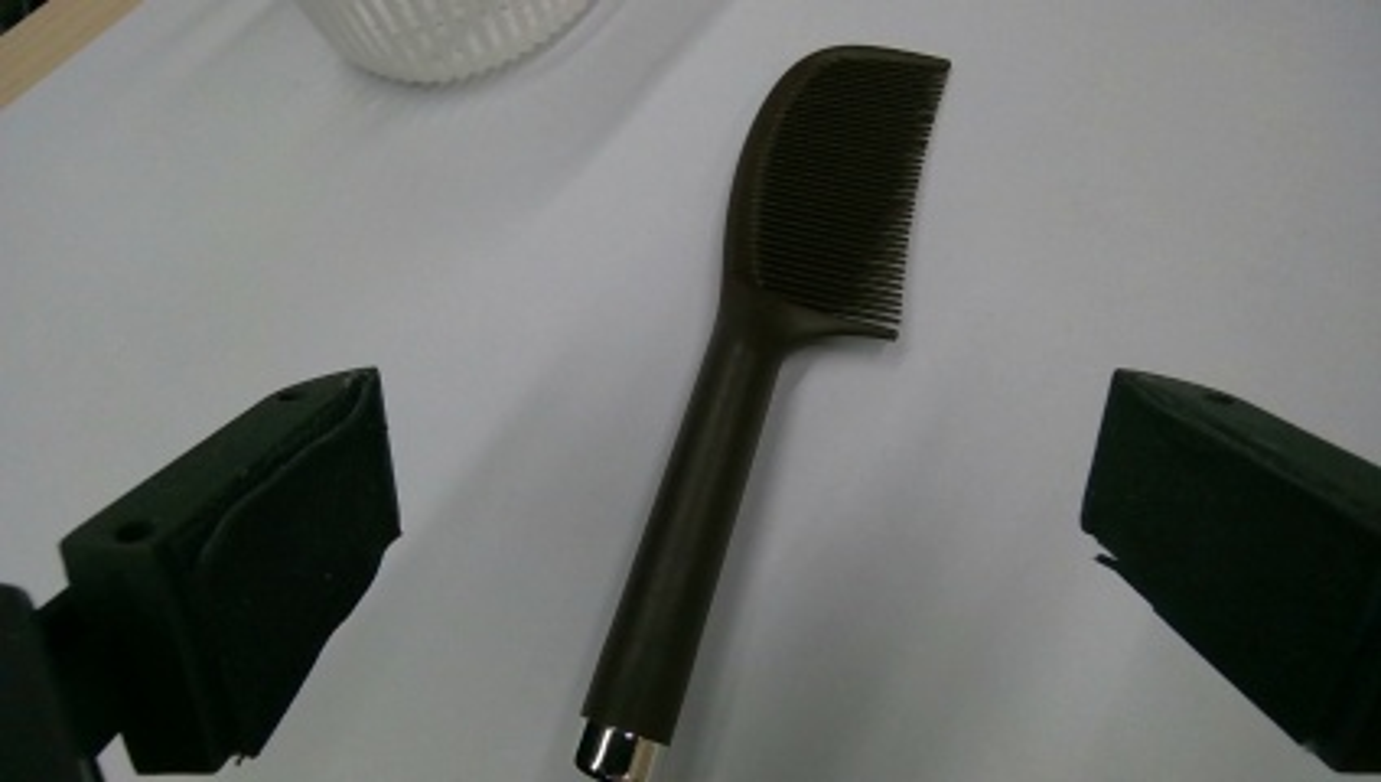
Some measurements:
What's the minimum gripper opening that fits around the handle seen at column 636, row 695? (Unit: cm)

1.7 cm

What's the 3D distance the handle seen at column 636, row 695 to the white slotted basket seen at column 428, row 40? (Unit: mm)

211 mm

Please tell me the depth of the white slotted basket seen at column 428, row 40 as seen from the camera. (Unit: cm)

22.9 cm

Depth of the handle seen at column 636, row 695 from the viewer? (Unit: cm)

13.1 cm

